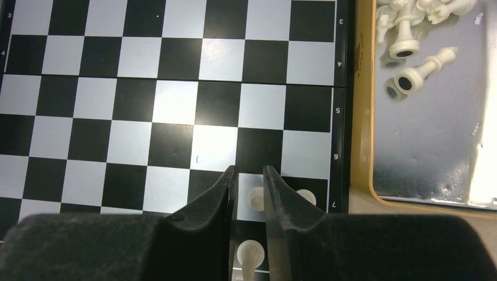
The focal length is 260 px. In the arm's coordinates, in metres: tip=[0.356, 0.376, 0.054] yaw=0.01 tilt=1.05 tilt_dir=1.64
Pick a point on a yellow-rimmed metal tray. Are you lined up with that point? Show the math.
Yellow-rimmed metal tray: at (433, 146)
Where the gripper would land, going straight down: (254, 172)
Offset right in the picture ≈ 0.125 m
Offset up in the picture ≈ 0.017 m
Picture right, in the arm's axes = (cos(yaw), sin(yaw)) = (cos(0.01), sin(0.01)) = (1.000, 0.010)
Picture up, in the arm's axes = (-sin(yaw), cos(yaw)) = (-0.010, 1.000)
Move = offset right · picture right + offset up · picture up = 0.125 · (1.000, 0.010) + 0.017 · (-0.010, 1.000) = (0.125, 0.018) m
Goal = tip + move = (0.356, 0.376) + (0.125, 0.018) = (0.481, 0.394) m
Distance to move = √(0.125² + 0.018²) = 0.126 m
Lined up (within 0.02 m)? 0.126 ≥ 0.02, so no
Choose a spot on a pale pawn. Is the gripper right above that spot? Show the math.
Pale pawn: at (256, 199)
Where the gripper would land, going straight down: (254, 172)
Offset right in the picture ≈ 0.002 m
Offset up in the picture ≈ -0.019 m
Picture right, in the arm's axes = (cos(yaw), sin(yaw)) = (cos(0.01), sin(0.01)) = (1.000, 0.010)
Picture up, in the arm's axes = (-sin(yaw), cos(yaw)) = (-0.010, 1.000)
Move = offset right · picture right + offset up · picture up = 0.002 · (1.000, 0.010) + (-0.019) · (-0.010, 1.000) = (0.002, -0.019) m
Goal = tip + move = (0.356, 0.376) + (0.002, -0.019) = (0.358, 0.357) m
Distance to move = √(0.002² + (-0.019)²) = 0.019 m
Lined up (within 0.02 m)? 0.019 < 0.02, so yes
